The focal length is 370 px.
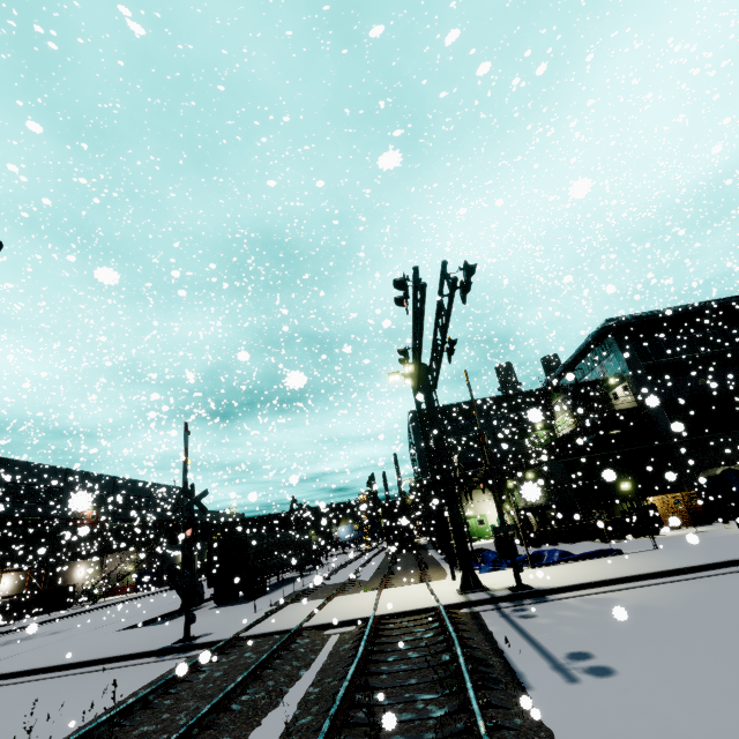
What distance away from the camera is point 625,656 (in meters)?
6.59

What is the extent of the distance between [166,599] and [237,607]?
1502cm

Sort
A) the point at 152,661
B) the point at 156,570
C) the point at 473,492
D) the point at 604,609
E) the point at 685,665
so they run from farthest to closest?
1. the point at 156,570
2. the point at 473,492
3. the point at 152,661
4. the point at 604,609
5. the point at 685,665

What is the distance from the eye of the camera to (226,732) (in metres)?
6.03

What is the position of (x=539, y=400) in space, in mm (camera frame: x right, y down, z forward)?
(20123, 3615, 43656)

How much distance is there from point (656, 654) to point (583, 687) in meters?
1.86

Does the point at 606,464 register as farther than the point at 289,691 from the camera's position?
Yes

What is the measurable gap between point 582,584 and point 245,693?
9993 mm

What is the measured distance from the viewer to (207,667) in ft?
31.0

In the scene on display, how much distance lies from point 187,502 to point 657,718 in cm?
1373

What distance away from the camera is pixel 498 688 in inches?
234

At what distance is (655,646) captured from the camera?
6812mm

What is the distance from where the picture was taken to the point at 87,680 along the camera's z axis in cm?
1075

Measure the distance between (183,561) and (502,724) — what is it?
11849mm

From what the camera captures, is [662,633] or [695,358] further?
[695,358]

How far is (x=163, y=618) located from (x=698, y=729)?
24.3 meters

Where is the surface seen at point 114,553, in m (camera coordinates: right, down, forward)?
(-33.40, 24.16, 48.47)

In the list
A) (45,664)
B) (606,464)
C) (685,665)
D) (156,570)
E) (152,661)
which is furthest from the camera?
(156,570)

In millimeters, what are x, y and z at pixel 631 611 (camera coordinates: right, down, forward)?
(6354, 5877, 8977)

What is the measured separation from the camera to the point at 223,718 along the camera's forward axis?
21.2 feet

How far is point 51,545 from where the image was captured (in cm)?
4147

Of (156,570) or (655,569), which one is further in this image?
(156,570)

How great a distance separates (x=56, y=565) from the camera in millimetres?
41375
